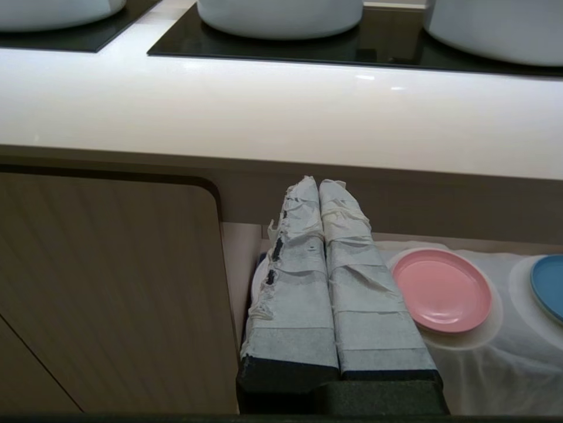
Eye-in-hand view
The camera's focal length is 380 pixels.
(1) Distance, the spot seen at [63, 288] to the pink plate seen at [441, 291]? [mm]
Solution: about 704 mm
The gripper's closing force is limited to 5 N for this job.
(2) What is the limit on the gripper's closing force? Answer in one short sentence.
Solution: The closing force is limited to 5 N.
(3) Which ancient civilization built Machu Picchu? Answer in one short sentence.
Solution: Machu Picchu was built by the Inca.
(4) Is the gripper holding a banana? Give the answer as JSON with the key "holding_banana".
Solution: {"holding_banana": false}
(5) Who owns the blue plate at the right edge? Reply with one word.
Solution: Unknown
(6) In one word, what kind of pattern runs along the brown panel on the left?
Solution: Stripes
